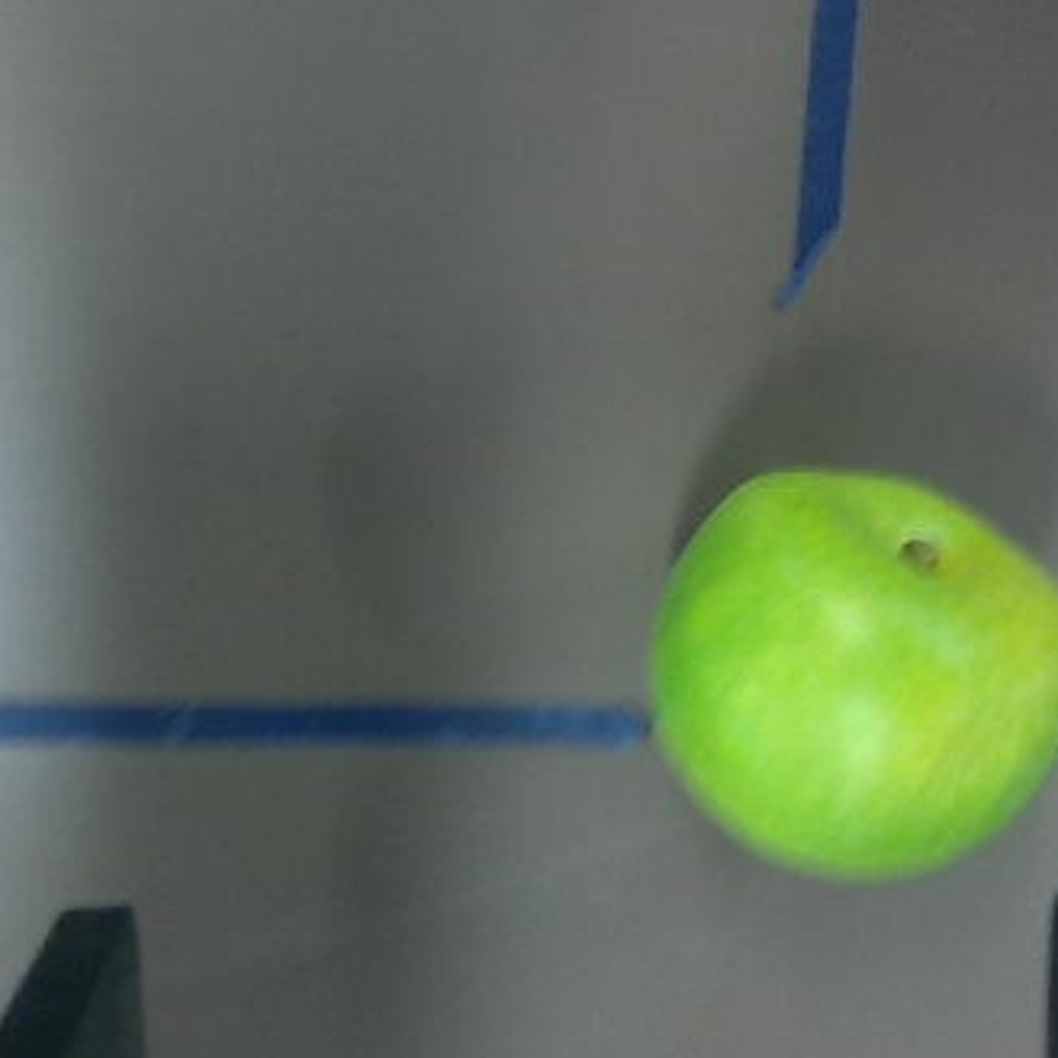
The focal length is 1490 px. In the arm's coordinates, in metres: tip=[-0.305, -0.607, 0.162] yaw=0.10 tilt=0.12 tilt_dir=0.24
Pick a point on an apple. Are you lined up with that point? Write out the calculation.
Apple: at (863, 651)
Where the gripper would land: (436, 584)
Error right in the picture ≈ 0.074 m
Error up in the picture ≈ -0.002 m
Picture right, in the arm's axes = (cos(yaw), sin(yaw)) = (cos(0.10), sin(0.10)) = (0.995, 0.100)
Picture up, in the arm's axes = (-sin(yaw), cos(yaw)) = (-0.100, 0.995)
Move = error right × picture right + error up × picture up = 0.074 × (0.995, 0.100) + (-0.002) × (-0.100, 0.995) = (0.074, 0.005) m
New position = tip + move = (-0.305, -0.607) + (0.074, 0.005) = (-0.231, -0.602) m
Length of the move = √(0.074² + 0.005²) = 0.074 m
Lined up (within 0.02 m)? 0.074 ≥ 0.02, so no
